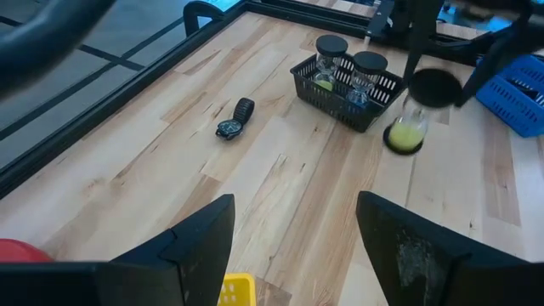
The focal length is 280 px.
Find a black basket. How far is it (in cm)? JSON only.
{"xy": [358, 116], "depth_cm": 39.9}
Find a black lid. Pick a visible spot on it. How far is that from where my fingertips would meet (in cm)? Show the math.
Where the fingertips would meet: at (299, 203), depth ≈ 11.0 cm
Black lid: at (331, 45), depth ≈ 39.3 cm
Forward = object depth − fingertip depth = 39.3 − 11.0 = 28.3 cm
Right of the fingertips ≈ 7.3 cm
Down from the fingertips ≈ -17.7 cm
Distance = √(forward² + right² + down²) = √(28.3² + 7.3² + (-17.7)²) = 34.2 cm
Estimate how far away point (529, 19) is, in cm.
21.0
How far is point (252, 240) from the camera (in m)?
0.31
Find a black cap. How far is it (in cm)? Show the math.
Position in the image: (371, 62)
Edge pixels: (354, 60), (387, 65)
Size in pixels = √((387 − 354)² + (65 − 60)²) = 33 px
Physical size ≈ 4.4 cm
Distance from the camera = focal length × physical size / size in pixels = 280 × 4.4 / 33 = 37.3 cm
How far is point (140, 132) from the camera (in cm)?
40.8
